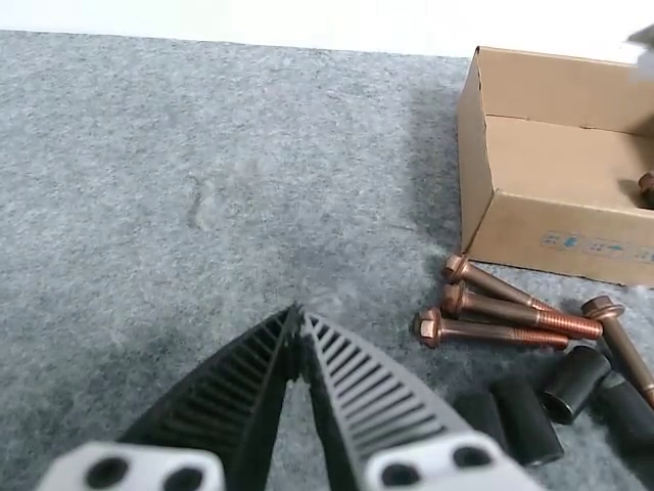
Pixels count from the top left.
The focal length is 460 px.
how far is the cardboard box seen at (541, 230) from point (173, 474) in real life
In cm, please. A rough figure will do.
21 centimetres
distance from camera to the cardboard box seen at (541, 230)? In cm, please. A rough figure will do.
23 centimetres
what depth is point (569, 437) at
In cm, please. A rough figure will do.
20 centimetres
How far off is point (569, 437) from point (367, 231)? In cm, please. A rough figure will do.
14 centimetres
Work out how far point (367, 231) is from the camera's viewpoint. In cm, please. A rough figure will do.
27 centimetres
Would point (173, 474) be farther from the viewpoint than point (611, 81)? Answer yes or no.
no
